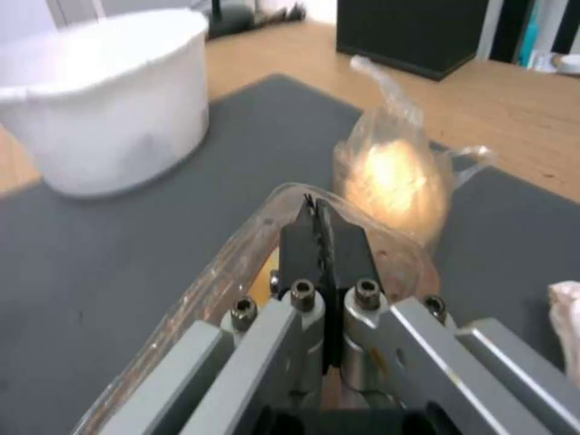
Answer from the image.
Prompt: Looking at this photo, what's the depth of the spot at 201,139?
Response: The camera sees the spot at 201,139 at a depth of 355 millimeters.

Prompt: What's the z-distance of the spot at 415,397 from the camera?
Response: The spot at 415,397 has a depth from the camera of 72 millimeters.

Prompt: Find the distance between the spot at 190,367 and the camera.
Response: The camera is separated from the spot at 190,367 by 67 millimeters.

Prompt: Would you say the spot at 342,301 or the spot at 280,50 is farther from the camera?
Response: Measured from the camera, the farther of the spot at 342,301 and the spot at 280,50 is the spot at 280,50.

